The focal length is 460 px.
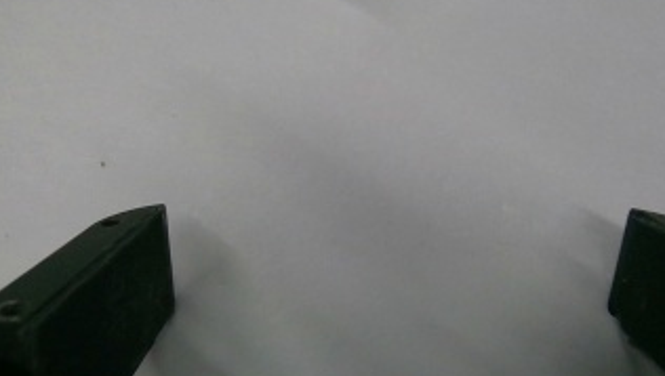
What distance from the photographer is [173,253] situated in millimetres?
103

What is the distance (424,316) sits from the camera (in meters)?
0.095

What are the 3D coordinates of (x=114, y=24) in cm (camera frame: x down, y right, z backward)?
(-4.9, -6.4, -13.6)

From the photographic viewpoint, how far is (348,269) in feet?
0.327

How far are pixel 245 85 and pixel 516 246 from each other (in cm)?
8.0

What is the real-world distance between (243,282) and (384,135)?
4.9 cm

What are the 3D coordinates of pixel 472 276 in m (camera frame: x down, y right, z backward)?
(0.019, 0.030, -0.098)

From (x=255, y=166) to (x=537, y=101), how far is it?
2.95 inches

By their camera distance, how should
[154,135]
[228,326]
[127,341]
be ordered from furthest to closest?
1. [154,135]
2. [228,326]
3. [127,341]

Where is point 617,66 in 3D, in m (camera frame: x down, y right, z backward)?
(-0.034, 0.079, -0.123)

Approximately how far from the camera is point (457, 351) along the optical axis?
9.1cm

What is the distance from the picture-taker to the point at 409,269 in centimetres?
9.9

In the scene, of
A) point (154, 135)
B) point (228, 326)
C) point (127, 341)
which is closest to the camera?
point (127, 341)

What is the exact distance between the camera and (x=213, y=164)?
0.370 ft

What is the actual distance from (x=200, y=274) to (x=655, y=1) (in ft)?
0.495

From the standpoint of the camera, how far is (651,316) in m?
0.072

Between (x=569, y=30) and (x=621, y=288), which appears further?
(x=569, y=30)

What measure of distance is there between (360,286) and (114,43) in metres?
0.099

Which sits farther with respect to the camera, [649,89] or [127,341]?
[649,89]

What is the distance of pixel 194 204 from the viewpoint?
0.108 m

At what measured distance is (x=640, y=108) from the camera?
11.7 cm

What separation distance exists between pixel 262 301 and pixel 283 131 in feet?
0.141

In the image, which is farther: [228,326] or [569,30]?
[569,30]
